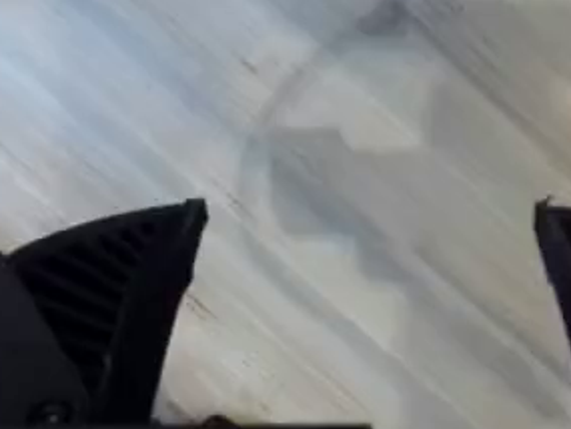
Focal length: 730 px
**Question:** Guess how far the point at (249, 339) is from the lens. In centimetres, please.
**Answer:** roughly 44.3 cm

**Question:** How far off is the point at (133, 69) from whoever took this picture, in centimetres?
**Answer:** roughly 40.6 cm

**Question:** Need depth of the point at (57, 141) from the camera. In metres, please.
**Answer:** roughly 0.425 m

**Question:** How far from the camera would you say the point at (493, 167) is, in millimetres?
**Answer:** roughly 392 mm

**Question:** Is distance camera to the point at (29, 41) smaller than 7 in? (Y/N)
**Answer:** N

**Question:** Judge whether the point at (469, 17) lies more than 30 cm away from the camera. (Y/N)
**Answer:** Y

